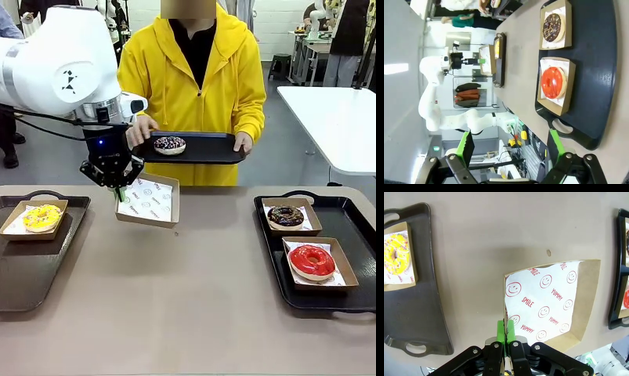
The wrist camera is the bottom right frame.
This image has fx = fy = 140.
1. Guess how far the box at (589, 303) is from the lens. (Unit: millimetres) Reply in plain English.
Looks like 174 millimetres.
2. What's the additional depth of pixel (422, 287) compared with pixel (556, 298) in millimetres? Reply in plain English.
Roughly 121 millimetres.
3. Work out which of pixel (596, 214) and pixel (399, 335) is closer to the camera. Reply in plain English.
Pixel (596, 214), it seems.
4. What is the depth value of pixel (469, 301) in millimetres? Reply in plain English.
Estimated at 319 millimetres.
5. Could you work out the distance between the box at (589, 303) and pixel (469, 301) in millimetres? Reply in plain English.
They're about 252 millimetres apart.
6. Give an estimate of the distance between pixel (556, 298) and pixel (422, 287). (Unit: millimetres) Reply in plain English.
297 millimetres
7. How far off is pixel (414, 296) from whoever took this picture in millimetres? Reply in plain English.
I'd estimate 300 millimetres.
8. Estimate the camera's range to pixel (480, 241). (Unit: millimetres) Reply in plain English.
Around 282 millimetres.
